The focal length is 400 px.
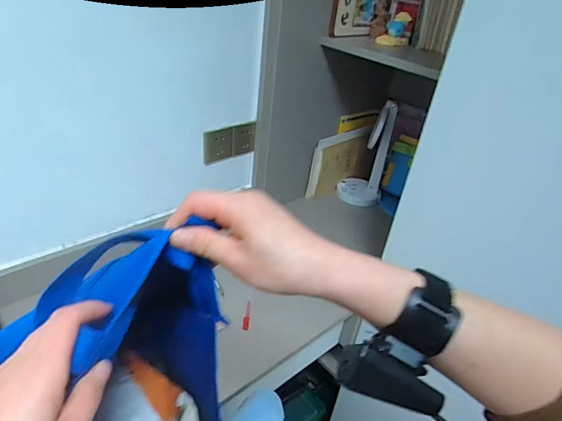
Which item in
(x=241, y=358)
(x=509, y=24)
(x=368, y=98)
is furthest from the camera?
(x=368, y=98)

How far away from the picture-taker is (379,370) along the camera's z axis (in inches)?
10.54

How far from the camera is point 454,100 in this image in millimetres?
669

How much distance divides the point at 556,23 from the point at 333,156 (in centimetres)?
82.0

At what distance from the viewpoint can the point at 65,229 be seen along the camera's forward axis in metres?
0.965

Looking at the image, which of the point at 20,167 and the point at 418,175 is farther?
the point at 20,167

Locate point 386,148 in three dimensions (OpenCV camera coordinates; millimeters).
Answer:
(334, -197, 1259)

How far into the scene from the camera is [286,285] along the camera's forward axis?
0.889 feet

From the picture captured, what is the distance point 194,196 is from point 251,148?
85.4 centimetres

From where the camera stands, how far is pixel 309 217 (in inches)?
51.96

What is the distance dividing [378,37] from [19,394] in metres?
1.069

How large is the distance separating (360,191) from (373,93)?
319mm

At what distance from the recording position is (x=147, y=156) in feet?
3.540

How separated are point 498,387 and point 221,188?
37.45 inches

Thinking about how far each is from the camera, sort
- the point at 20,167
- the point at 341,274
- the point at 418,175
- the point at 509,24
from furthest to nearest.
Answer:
1. the point at 20,167
2. the point at 418,175
3. the point at 509,24
4. the point at 341,274

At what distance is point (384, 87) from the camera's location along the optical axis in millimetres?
1199

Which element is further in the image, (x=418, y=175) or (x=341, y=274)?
(x=418, y=175)

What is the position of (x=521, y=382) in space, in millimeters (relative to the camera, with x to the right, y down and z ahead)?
(146, 105, 241)

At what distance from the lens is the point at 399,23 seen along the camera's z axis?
100.8cm

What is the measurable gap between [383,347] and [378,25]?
1.027m

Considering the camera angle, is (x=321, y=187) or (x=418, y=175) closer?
(x=418, y=175)

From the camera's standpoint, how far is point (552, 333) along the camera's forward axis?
0.844 feet

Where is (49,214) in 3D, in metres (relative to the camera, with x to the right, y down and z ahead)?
(-0.559, 0.009, 0.950)
